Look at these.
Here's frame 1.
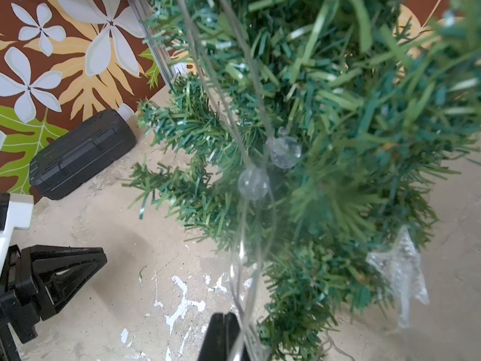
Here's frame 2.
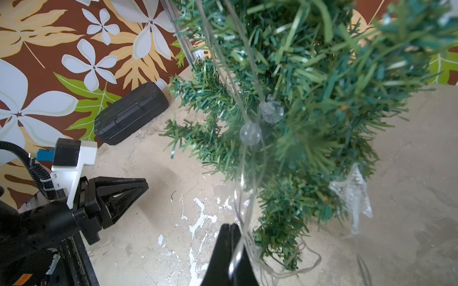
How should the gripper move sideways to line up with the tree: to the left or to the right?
right

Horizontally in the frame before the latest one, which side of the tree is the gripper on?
left

